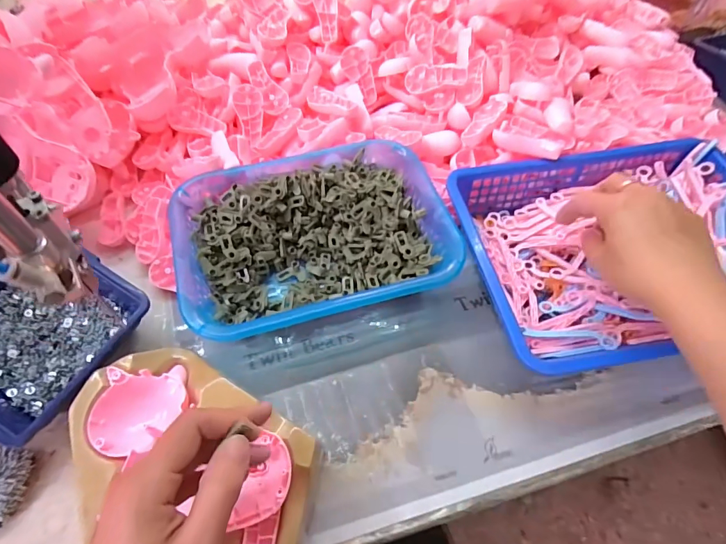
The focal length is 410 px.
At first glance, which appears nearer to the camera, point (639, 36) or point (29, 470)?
point (29, 470)

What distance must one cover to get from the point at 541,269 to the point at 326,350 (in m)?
0.232

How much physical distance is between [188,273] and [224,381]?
0.354ft

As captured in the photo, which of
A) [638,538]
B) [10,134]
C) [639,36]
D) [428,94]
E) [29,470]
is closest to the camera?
[29,470]

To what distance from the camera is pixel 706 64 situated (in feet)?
1.939

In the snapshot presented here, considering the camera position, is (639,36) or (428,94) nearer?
(428,94)

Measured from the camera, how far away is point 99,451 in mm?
278

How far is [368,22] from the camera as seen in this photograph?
50.3 centimetres

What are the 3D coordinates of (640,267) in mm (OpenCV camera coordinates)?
(194, -3, 314)

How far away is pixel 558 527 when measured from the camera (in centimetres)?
95.6

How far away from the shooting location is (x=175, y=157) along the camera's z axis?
0.428 metres

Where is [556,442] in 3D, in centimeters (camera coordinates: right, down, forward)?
(15.7, 14.1, 36.0)

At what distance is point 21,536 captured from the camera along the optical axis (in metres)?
0.287

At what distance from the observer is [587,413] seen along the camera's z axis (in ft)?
1.216

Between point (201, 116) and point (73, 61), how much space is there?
138mm

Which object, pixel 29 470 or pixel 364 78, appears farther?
pixel 364 78

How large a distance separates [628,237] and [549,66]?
1.093 ft

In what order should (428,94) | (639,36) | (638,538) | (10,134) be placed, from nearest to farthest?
1. (10,134)
2. (428,94)
3. (639,36)
4. (638,538)

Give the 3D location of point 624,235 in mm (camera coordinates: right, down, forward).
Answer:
(189, -27, 324)

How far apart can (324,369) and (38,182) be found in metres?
0.328

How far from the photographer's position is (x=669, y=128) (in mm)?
501

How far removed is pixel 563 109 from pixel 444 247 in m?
0.213

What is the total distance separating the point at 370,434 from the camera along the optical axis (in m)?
0.350
